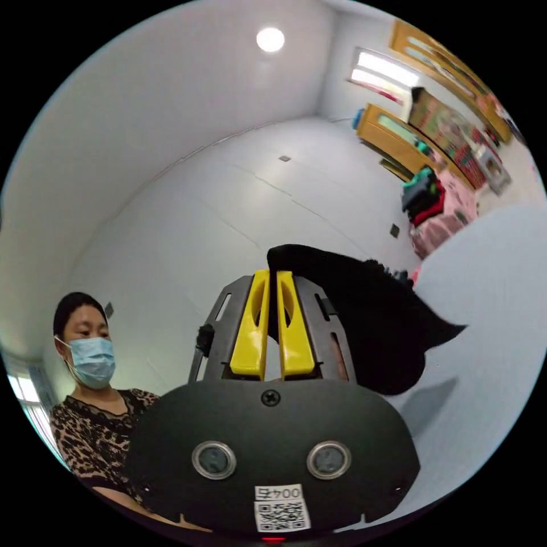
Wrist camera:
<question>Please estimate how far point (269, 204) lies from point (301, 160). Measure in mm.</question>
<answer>Approx. 973 mm.</answer>
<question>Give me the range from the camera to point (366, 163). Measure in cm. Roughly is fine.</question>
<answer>Approx. 187 cm.</answer>
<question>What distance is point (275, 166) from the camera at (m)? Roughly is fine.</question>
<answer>Approx. 1.67 m.</answer>
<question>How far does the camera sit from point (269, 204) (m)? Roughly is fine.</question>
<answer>Approx. 1.45 m.</answer>
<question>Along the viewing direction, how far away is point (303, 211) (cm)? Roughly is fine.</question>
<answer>Approx. 145 cm.</answer>
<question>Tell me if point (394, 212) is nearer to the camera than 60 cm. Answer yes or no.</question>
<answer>No.</answer>
